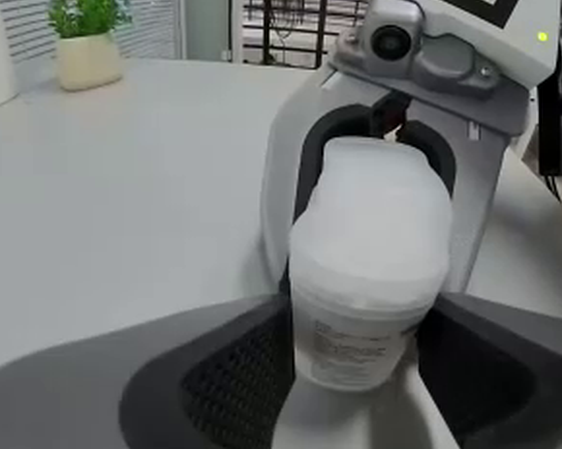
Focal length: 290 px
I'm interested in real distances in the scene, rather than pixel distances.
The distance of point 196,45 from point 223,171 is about 238 cm.
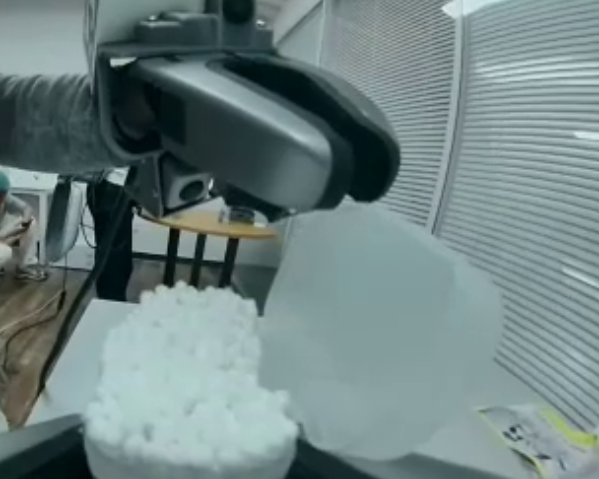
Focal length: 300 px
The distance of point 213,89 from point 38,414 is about 38 cm.
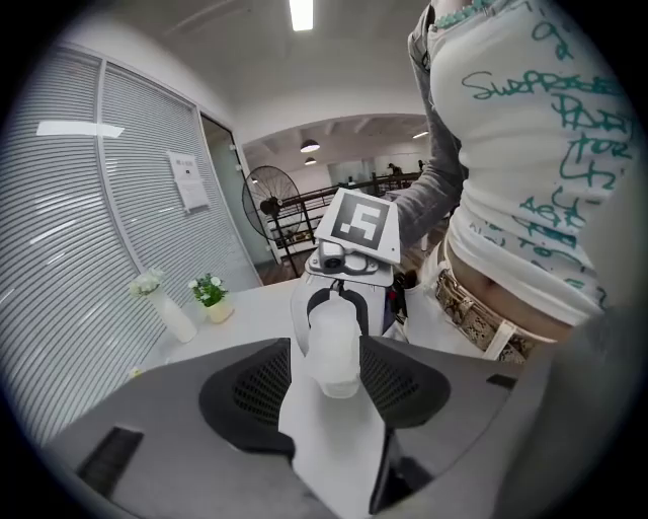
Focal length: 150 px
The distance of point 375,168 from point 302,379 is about 448 cm.
